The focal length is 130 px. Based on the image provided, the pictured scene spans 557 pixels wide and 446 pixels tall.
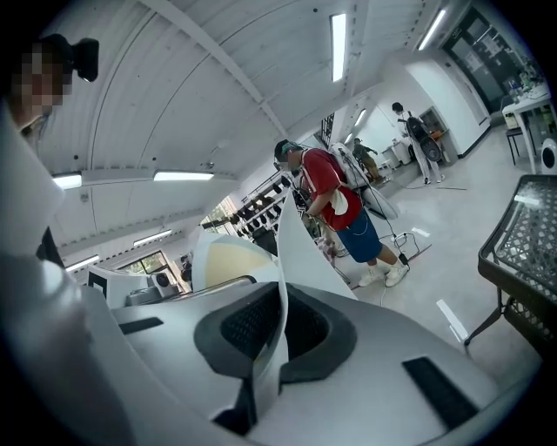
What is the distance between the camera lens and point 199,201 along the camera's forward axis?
13.253ft

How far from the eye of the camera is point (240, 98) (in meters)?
1.588

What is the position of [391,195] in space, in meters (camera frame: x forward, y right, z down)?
(2.780, 2.884, -0.592)

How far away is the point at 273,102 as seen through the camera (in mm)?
2007

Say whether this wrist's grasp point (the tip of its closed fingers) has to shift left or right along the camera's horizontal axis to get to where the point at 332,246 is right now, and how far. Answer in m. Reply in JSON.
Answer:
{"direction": "right", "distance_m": 0.466}

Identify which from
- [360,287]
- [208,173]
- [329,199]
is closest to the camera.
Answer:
[329,199]

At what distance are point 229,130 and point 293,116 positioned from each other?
5.426 feet

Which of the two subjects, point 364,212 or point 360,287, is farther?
point 360,287

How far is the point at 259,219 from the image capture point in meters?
3.391

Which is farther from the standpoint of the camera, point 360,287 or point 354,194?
point 360,287

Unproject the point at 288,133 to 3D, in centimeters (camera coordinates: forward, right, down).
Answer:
(321.0, 24.1, -230.0)

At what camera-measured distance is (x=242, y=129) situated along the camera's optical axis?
2294 millimetres

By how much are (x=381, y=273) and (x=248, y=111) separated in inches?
119.85

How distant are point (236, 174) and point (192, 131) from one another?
239.6 cm

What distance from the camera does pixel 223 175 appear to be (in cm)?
347.4

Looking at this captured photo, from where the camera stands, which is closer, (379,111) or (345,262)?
(345,262)

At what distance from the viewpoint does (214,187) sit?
3848 millimetres

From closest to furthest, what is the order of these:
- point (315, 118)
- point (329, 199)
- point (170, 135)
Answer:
point (329, 199) < point (170, 135) < point (315, 118)

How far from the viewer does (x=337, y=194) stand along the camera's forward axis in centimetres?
88.6

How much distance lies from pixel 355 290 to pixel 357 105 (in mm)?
5273

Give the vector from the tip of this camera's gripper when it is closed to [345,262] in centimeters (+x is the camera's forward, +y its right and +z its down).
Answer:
(164.6, 96.2, 59.2)

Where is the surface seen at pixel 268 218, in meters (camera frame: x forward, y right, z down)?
(3.321, -0.283, -0.007)

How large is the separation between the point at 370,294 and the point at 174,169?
3.541 metres

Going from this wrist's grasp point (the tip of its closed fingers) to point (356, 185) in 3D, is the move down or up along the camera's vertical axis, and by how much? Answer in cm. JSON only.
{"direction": "up", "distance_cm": 29.6}

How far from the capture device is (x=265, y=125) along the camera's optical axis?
253.9 centimetres

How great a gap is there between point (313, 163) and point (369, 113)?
526.5cm

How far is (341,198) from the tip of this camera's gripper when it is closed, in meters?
0.917
